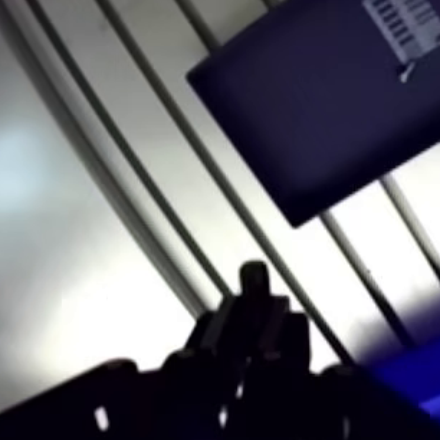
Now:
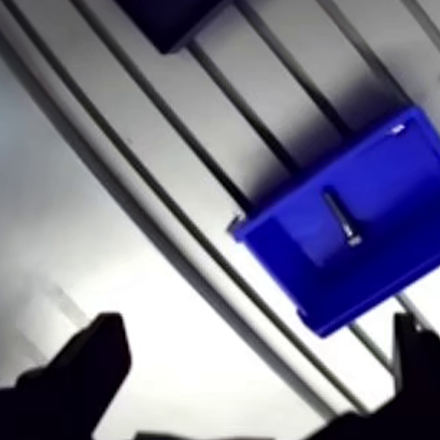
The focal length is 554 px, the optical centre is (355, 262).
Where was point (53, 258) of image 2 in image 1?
hidden
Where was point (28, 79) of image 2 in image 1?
[120, 200]
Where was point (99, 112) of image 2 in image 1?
[202, 250]
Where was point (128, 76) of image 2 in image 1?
[242, 224]
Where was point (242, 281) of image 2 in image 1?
hidden
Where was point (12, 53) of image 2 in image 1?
[101, 165]
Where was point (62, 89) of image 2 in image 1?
[160, 219]
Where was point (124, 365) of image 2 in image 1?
moved
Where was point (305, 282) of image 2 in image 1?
out of view
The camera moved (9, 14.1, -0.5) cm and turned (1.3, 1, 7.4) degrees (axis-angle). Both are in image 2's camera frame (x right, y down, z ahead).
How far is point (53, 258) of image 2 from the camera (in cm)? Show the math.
In image 1: hidden, so can't triangulate
Estimated depth ≈ 44.3 cm
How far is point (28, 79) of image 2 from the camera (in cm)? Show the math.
In image 1: (120, 200)
Lens distortion: too large to triangulate
Estimated depth ≈ 39.0 cm
